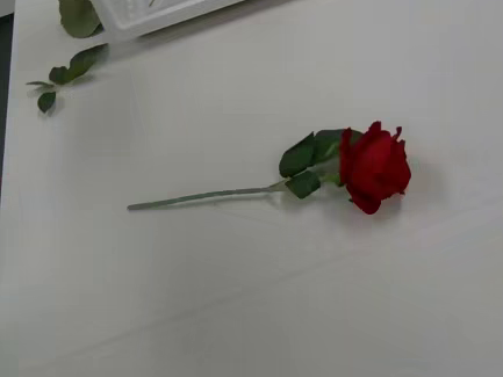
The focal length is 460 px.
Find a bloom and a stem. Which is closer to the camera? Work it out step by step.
Bloom: pixel (376, 165), depth ≈ 41.8 cm
Stem: pixel (280, 185), depth ≈ 49.9 cm
Compare the depths: 41.8 < 49.9
Closer to the camera: bloom
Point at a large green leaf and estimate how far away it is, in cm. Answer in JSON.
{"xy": [77, 17], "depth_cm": 76.7}
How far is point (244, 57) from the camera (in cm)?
63.6
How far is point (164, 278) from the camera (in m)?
0.47
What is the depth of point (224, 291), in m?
0.45
